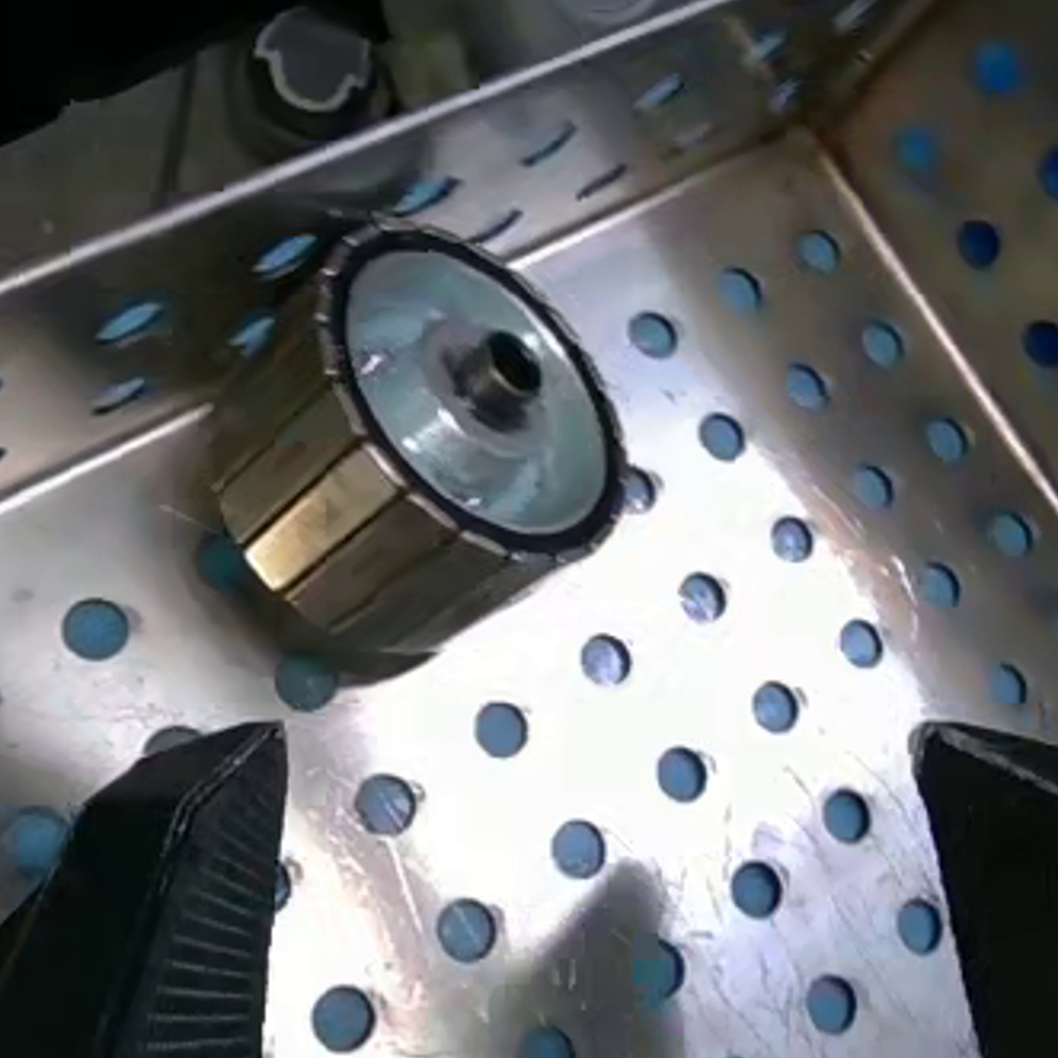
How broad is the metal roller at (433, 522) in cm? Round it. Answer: 4 cm
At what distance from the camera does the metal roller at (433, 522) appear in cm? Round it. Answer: 12 cm
